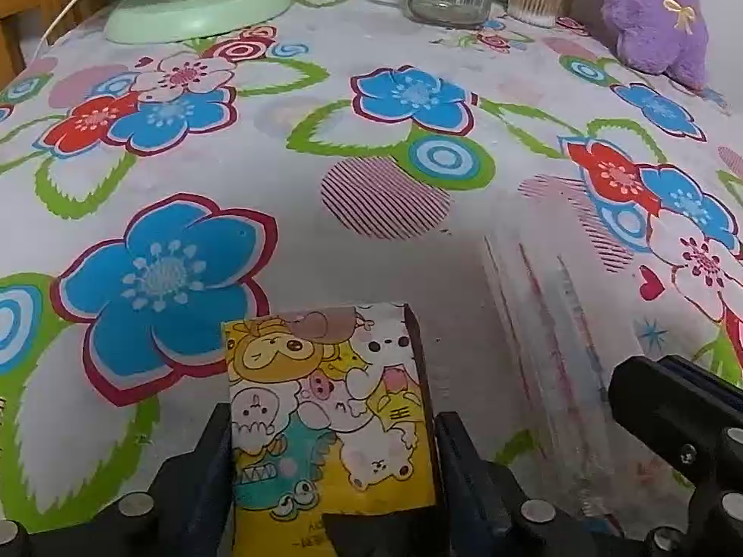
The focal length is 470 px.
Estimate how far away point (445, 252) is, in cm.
17.1
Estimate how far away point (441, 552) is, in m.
0.089
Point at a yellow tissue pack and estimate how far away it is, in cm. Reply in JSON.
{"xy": [330, 409], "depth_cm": 10.4}
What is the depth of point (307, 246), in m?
0.171
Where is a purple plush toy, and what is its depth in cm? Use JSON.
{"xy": [652, 4], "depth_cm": 30.2}
